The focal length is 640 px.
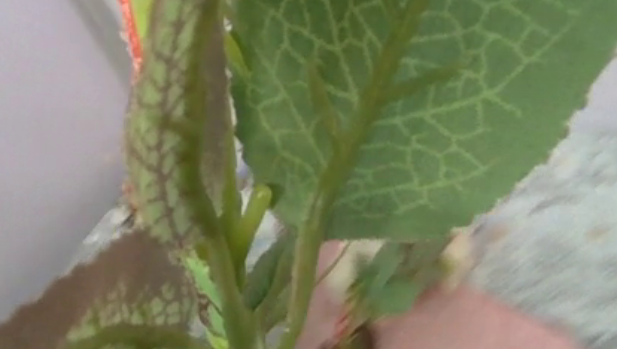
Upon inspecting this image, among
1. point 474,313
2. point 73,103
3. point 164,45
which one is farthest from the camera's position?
point 73,103

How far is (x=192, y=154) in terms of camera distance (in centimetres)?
7.4

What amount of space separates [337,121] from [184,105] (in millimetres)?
20

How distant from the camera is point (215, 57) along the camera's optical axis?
7.2 centimetres

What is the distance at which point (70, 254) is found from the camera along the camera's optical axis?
80.1cm

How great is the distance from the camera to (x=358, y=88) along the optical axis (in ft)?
0.257

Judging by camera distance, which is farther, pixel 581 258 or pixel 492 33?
pixel 581 258

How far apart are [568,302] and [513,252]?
0.064 meters

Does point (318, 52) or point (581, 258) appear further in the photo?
point (581, 258)

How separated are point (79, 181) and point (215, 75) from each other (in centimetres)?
79.0

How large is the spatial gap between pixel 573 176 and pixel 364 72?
56.3 centimetres

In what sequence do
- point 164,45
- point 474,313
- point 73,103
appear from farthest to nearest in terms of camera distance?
point 73,103, point 474,313, point 164,45

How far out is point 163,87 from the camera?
0.069 metres

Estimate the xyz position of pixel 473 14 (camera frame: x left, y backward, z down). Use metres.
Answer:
(-0.018, -0.073, -0.018)

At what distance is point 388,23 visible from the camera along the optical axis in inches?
2.91

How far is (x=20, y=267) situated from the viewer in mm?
743

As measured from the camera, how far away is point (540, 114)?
0.259 feet

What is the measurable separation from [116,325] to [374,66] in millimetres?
44

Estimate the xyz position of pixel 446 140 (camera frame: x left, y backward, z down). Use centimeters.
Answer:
(-1.7, -8.1, -0.4)

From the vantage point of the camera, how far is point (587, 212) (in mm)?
560

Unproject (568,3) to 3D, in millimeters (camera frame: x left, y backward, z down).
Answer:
(-28, -72, -18)
